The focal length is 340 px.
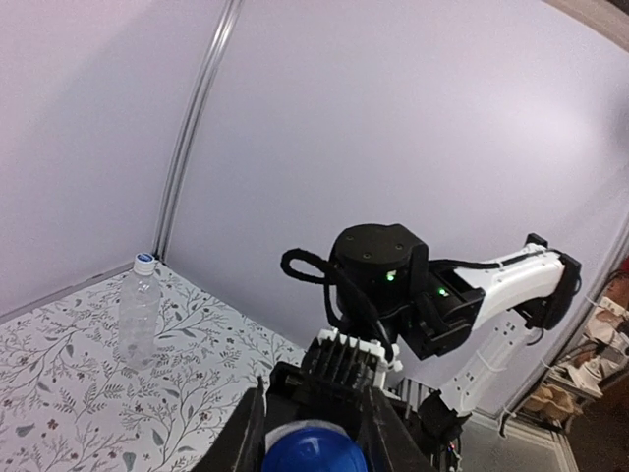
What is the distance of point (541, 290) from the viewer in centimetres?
35.5

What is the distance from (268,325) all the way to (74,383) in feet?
1.649

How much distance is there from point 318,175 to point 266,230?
0.592 feet

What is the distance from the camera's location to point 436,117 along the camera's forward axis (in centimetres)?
61.1

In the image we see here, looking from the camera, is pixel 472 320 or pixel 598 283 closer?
pixel 472 320

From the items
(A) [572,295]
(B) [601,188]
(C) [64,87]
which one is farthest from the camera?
(B) [601,188]

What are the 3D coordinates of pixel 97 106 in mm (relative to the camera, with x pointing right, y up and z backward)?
(-393, 230, -501)

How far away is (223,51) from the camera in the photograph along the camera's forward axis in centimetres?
71.9

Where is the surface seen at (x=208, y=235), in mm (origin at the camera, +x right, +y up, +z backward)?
(-264, -9, -833)

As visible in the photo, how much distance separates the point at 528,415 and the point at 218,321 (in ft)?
2.885

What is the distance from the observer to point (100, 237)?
25.67 inches

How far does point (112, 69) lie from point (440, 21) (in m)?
0.647

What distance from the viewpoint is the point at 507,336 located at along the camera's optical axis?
43.2 centimetres

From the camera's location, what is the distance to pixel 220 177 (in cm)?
78.8

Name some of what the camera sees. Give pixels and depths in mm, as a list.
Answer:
- plain bottle (139, 313): 462 mm
- whitish cap (145, 260): 450 mm

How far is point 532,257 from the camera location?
14.23 inches

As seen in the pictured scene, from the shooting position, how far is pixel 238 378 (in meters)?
0.579

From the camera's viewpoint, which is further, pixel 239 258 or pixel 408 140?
pixel 239 258
